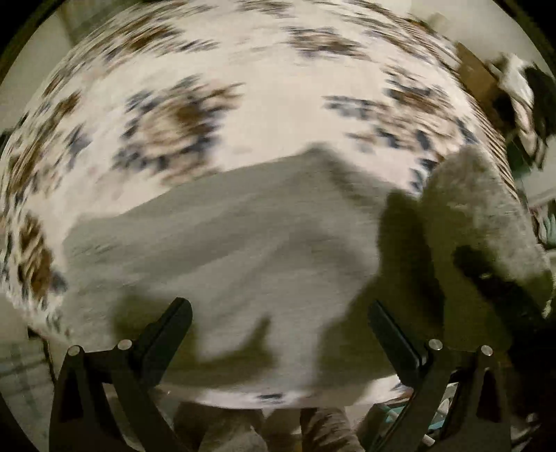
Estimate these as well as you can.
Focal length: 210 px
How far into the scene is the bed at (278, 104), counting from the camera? ~9.6 in
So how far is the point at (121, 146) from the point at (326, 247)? ~11.4 in
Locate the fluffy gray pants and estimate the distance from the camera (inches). (243, 243), 7.5 in
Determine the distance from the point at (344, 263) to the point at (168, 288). ~6.8 in
